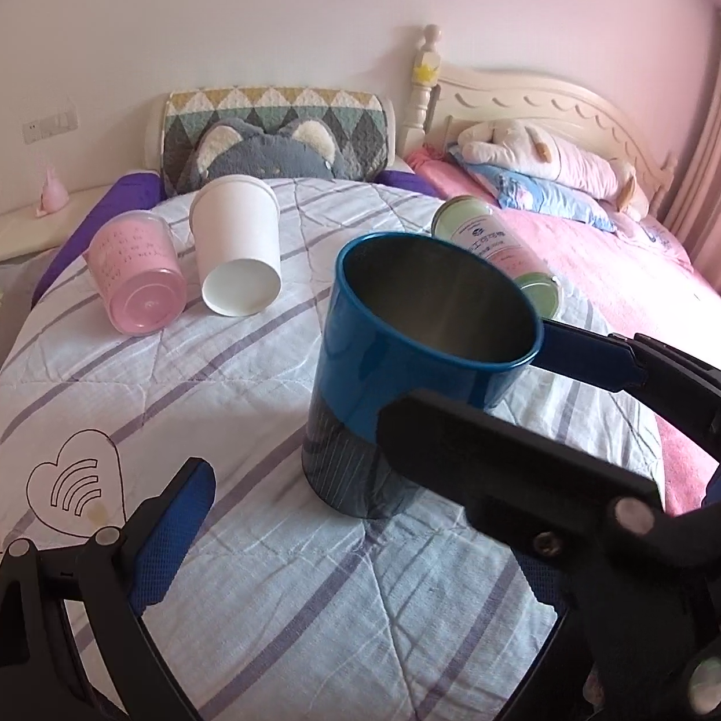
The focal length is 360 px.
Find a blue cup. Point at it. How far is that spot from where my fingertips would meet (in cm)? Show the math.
Where the fingertips would meet: at (346, 454), depth ≈ 13.1 cm
Blue cup: at (420, 313), depth ≈ 13.0 cm
Ahead = object depth − fingertip depth = 13.0 − 13.1 = -0.1 cm
Right of the fingertips ≈ 2.7 cm
Down from the fingertips ≈ -5.2 cm
Straight-line distance = √(ahead² + right² + down²) = √((-0.1)² + 2.7² + (-5.2)²) = 5.9 cm
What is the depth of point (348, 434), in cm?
11.1
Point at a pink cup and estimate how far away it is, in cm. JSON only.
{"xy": [131, 258], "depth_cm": 18.1}
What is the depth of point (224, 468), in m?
0.16
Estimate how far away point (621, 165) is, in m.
1.05
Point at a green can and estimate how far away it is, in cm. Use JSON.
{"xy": [465, 219], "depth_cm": 26.9}
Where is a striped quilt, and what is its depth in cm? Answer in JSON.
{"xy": [298, 617], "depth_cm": 11.7}
